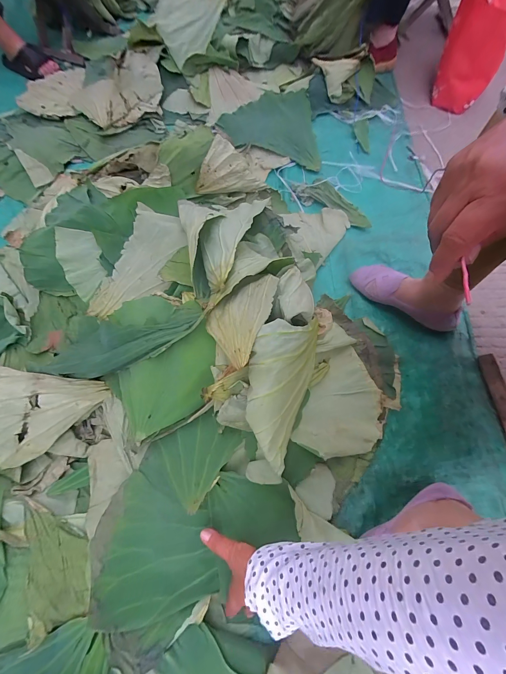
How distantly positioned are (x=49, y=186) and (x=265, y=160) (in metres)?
0.728

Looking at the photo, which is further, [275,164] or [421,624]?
[275,164]

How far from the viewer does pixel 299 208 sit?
2.708 feet

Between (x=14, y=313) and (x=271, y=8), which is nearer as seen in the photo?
(x=14, y=313)

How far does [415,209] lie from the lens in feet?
2.621

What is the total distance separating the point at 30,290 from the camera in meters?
0.715

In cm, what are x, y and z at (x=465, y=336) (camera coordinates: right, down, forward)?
(49.5, 0.0, 66.0)

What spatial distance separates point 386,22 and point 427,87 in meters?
0.496

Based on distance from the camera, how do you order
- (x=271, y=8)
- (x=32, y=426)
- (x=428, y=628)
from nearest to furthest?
(x=428, y=628)
(x=32, y=426)
(x=271, y=8)

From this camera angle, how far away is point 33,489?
20.46 inches

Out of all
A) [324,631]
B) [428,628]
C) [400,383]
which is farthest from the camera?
[400,383]

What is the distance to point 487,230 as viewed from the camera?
0.699 feet

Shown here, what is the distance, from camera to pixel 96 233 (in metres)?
0.715

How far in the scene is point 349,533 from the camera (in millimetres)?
515

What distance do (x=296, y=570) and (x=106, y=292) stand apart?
67.4 cm

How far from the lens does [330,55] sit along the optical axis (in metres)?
0.958

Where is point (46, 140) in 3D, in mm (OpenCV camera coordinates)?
(-780, -743, 1072)

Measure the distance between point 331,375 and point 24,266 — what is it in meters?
0.766

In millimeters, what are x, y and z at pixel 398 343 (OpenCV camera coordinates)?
(339, 16, 660)

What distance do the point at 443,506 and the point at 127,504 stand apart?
0.531 metres

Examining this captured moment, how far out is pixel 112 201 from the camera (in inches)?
29.50

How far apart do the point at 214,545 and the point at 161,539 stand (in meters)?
0.122

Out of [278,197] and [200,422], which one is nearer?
[200,422]
